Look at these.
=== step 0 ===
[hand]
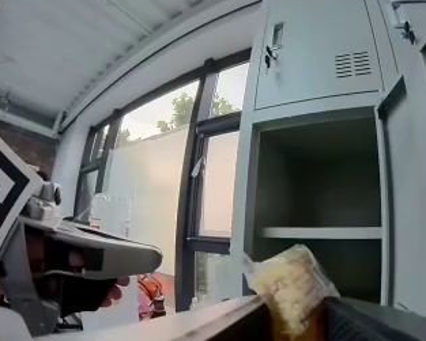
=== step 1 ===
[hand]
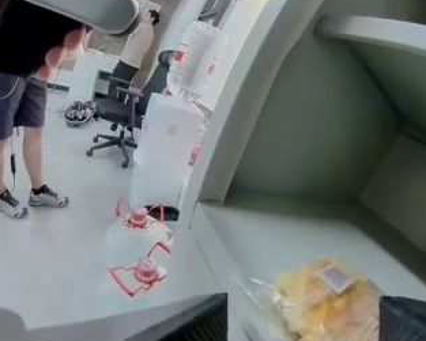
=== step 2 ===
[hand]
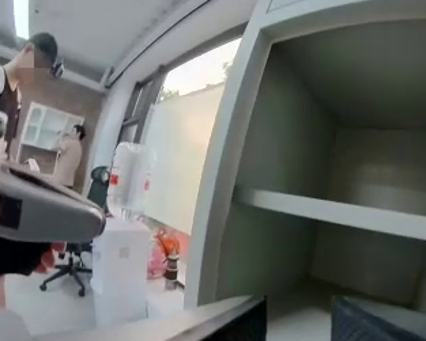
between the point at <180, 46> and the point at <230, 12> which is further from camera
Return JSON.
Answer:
{"estimate": "point at <180, 46>"}
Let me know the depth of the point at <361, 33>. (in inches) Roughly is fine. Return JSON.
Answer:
{"estimate_in": 7}
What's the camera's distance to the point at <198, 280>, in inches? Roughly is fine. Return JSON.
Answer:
{"estimate_in": 9}
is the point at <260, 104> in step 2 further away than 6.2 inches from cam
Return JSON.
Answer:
{"estimate": true}
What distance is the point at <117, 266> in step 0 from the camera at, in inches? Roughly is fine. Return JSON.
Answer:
{"estimate_in": 7}
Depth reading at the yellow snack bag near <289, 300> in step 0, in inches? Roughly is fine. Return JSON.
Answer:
{"estimate_in": 3}
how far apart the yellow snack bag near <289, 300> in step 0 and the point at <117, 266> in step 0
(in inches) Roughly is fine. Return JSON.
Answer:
{"estimate_in": 6}
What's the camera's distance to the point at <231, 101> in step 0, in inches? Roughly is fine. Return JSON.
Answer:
{"estimate_in": 63}
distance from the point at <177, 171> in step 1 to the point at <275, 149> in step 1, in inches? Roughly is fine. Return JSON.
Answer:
{"estimate_in": 48}
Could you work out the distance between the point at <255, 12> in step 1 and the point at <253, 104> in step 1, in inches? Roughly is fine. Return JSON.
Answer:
{"estimate_in": 85}
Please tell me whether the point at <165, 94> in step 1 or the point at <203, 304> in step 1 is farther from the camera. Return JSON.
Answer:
{"estimate": "point at <165, 94> in step 1"}
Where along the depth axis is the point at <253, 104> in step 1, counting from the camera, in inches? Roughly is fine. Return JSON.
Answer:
{"estimate_in": 6}
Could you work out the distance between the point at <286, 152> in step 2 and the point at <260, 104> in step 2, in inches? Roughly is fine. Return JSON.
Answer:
{"estimate_in": 4}
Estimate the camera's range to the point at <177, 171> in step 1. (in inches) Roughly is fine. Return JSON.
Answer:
{"estimate_in": 56}
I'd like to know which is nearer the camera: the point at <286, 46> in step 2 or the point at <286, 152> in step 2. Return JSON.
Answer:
{"estimate": "point at <286, 46> in step 2"}
